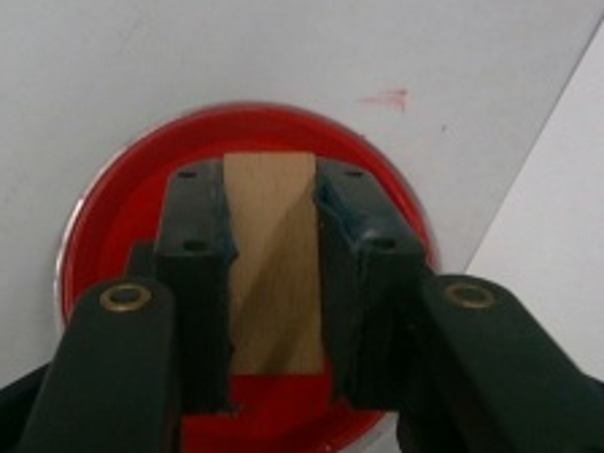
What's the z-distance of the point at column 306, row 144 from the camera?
0.128 m
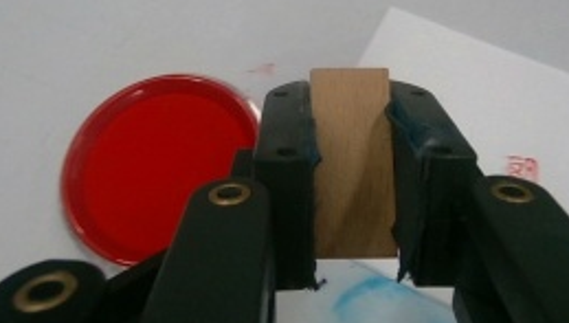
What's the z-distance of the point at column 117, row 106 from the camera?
0.189 m
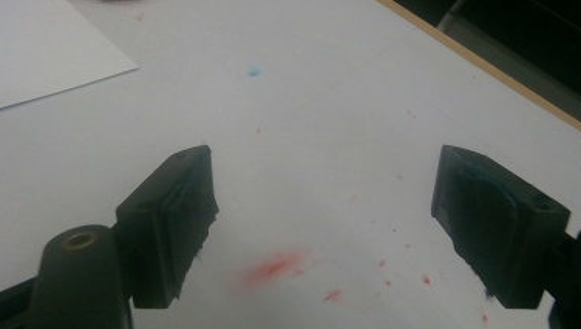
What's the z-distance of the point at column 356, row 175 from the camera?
0.217 m
